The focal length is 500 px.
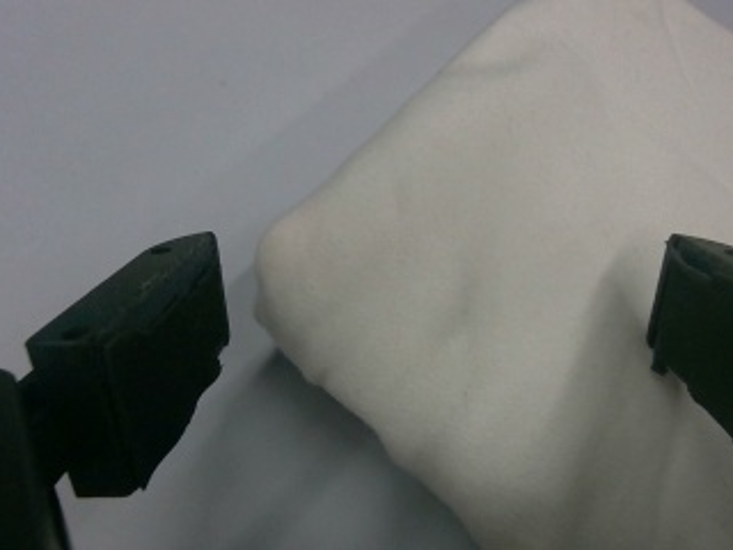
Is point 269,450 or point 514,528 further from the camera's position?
point 269,450

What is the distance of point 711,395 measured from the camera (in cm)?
7.3

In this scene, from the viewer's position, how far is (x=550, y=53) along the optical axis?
0.117 m

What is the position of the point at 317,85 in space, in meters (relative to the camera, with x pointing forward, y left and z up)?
(0.156, 0.015, 0.059)

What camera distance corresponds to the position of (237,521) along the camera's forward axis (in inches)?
3.97

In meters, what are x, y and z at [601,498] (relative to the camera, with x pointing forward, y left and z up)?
(0.077, -0.038, -0.036)

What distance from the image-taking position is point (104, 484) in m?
0.068

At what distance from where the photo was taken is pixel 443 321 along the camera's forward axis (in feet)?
0.286

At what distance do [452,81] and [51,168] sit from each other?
0.109 m

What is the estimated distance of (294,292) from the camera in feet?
0.304

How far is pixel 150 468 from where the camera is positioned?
71 millimetres

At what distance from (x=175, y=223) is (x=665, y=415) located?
0.119m

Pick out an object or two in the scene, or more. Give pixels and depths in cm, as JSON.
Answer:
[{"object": "cloth", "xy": [514, 230], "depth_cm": 9.7}]

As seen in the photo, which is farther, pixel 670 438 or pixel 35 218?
pixel 35 218

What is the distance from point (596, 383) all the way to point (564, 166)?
49 mm

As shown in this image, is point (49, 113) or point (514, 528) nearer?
point (514, 528)

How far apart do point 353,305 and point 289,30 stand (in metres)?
0.119

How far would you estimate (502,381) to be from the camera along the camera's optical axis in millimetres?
84
